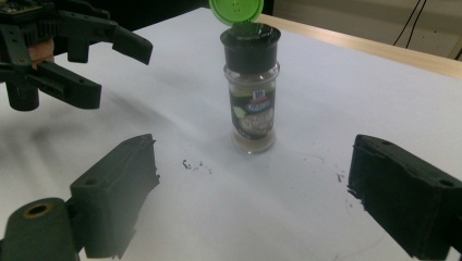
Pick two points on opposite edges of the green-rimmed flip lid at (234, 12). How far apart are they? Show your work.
True span: about 3.5 cm
Opposite edges: (214, 12), (260, 12)
Apparent span = 260 - 214 = 46 px
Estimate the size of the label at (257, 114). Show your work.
True span: about 3.3 cm
Opposite edges: (232, 114), (272, 114)
Apparent span = 272 - 232 = 40 px
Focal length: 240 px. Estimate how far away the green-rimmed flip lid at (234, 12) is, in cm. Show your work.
Distance = focal length * true span / apparent span = 240 * 3.5 / 46 = 18.3 cm
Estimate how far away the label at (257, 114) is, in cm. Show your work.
Distance = focal length * true span / apparent span = 240 * 3.3 / 40 = 19.8 cm
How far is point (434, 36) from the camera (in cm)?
112.1
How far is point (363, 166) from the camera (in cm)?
8.6
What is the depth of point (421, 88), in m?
0.271
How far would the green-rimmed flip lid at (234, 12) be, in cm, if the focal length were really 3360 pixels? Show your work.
Distance = focal length * true span / apparent span = 3360 * 3.5 / 46 = 255.7 cm
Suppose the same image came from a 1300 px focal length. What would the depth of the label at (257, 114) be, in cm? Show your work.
Distance = focal length * true span / apparent span = 1300 * 3.3 / 40 = 107.2 cm
